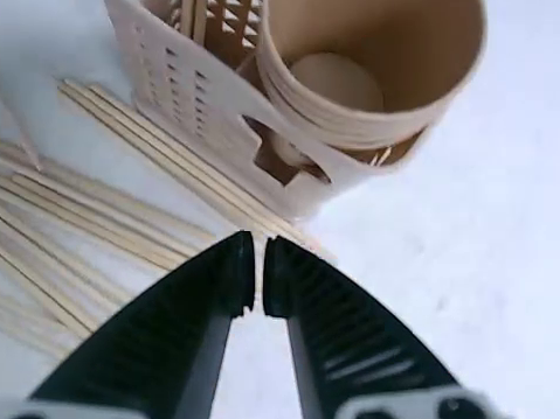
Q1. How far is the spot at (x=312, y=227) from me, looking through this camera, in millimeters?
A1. About 347 mm.

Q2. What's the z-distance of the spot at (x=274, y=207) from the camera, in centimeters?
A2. About 33.7 cm.

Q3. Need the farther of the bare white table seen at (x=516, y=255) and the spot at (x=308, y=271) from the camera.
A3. The bare white table seen at (x=516, y=255).

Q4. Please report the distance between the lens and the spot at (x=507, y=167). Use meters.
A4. About 0.375 m.

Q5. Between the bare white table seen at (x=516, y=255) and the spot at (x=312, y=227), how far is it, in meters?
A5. About 0.142 m.

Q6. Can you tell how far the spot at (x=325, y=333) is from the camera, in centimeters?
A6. About 10.2 cm.

